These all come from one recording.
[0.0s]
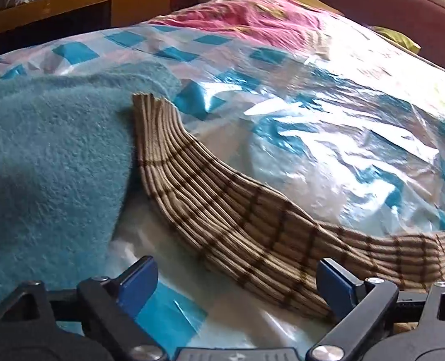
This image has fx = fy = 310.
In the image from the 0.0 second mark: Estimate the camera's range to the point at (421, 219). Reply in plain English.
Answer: Maybe 10.2 in.
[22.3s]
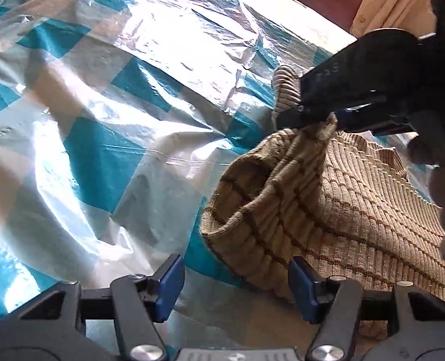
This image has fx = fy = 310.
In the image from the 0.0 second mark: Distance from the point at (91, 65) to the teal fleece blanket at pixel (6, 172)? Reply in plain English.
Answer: Approximately 10.4 in.
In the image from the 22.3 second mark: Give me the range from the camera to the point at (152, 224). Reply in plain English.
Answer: I'd say 7.3 in.
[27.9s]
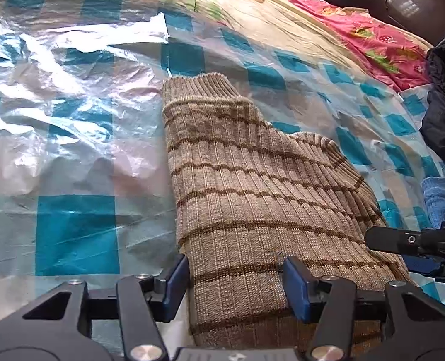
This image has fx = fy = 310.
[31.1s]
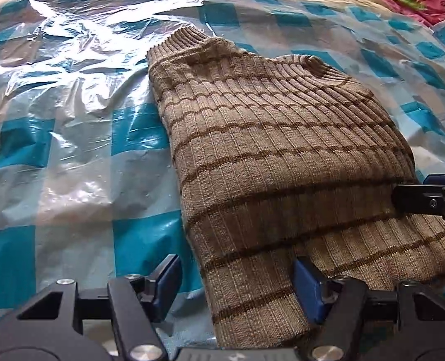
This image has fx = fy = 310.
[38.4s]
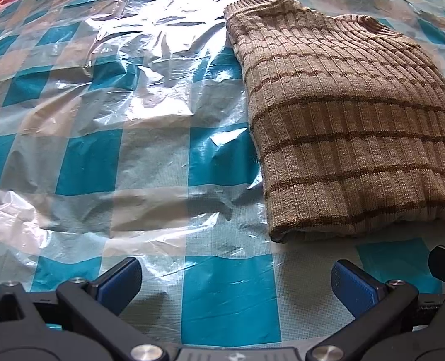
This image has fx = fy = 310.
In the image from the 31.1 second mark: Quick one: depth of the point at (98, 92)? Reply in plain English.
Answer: I'd estimate 10.9 in.
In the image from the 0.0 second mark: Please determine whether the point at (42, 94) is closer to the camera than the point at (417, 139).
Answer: Yes.
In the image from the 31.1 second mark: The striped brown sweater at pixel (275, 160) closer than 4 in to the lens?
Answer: No.
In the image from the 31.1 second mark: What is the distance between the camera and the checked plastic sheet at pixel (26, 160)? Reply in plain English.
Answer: I'd say 8.5 in.
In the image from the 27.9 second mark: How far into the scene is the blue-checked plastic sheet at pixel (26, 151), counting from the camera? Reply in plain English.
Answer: 7.9 in.
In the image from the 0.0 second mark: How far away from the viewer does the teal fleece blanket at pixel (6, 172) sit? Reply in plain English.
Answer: I'd estimate 6.6 in.
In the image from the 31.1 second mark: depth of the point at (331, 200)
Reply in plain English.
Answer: 6.7 in, roughly.
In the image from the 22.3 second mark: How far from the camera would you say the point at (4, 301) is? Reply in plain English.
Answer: 3.8 in, roughly.
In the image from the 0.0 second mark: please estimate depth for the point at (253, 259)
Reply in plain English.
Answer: 7.7 in.
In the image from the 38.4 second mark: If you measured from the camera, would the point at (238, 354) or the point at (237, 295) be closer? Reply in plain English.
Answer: The point at (238, 354) is closer.
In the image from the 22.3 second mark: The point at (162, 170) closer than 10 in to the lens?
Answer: Yes.
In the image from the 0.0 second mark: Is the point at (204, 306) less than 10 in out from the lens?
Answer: Yes.
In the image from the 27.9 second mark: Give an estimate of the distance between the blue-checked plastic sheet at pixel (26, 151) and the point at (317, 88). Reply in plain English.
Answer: Best guess: 16.7 in.
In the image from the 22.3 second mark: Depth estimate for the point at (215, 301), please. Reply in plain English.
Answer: It's 7.1 in away.
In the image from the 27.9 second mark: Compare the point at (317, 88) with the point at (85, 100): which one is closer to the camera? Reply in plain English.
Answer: The point at (85, 100) is nearer the lens.
